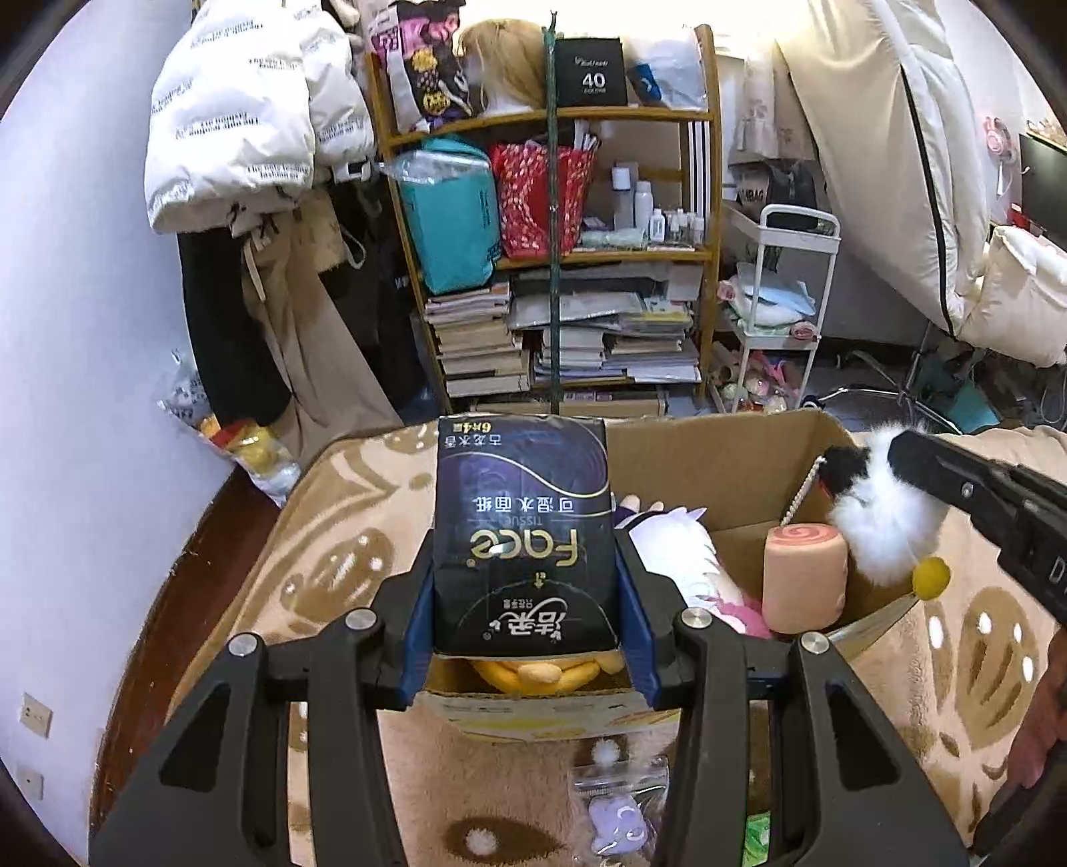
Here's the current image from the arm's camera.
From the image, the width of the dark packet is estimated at 45 mm.
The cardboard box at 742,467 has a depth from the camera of 244 mm.
